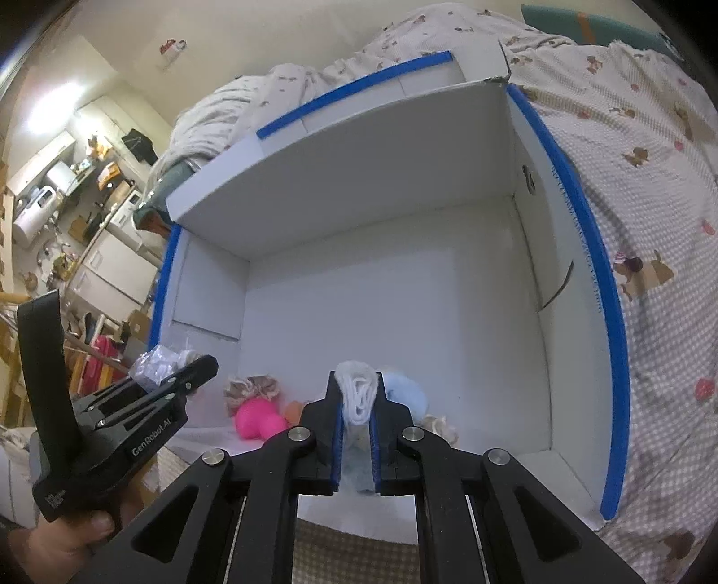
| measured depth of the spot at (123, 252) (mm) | 1925 |
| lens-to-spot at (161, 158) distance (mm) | 545 |
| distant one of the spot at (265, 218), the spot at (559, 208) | spot at (265, 218) |
